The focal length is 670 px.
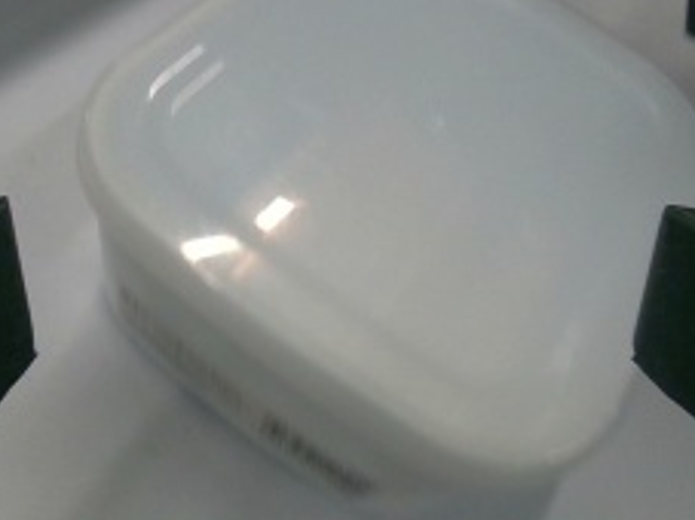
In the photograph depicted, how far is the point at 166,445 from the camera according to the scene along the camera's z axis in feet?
0.508

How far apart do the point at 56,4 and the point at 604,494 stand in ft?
0.739

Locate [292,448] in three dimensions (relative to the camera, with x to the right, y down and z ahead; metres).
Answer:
(-0.012, 0.042, 0.148)

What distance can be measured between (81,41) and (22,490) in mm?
142

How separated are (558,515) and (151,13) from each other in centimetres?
20.1

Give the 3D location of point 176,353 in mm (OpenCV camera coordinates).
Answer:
(-39, 21, 148)

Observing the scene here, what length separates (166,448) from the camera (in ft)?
0.507

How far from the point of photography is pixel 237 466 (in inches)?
6.20

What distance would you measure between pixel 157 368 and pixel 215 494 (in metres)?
0.034

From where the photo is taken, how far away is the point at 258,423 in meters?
0.147

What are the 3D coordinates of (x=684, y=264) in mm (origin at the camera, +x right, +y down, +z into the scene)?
(43, 1, 89)

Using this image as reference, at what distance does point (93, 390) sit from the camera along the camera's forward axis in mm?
156

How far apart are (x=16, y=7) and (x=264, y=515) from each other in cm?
17.9

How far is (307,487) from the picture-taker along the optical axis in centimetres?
16.0

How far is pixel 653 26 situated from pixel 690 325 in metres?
0.266

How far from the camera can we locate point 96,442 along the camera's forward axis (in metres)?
0.150

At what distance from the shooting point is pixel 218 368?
0.132 meters

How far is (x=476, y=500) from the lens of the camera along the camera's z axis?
0.562 ft
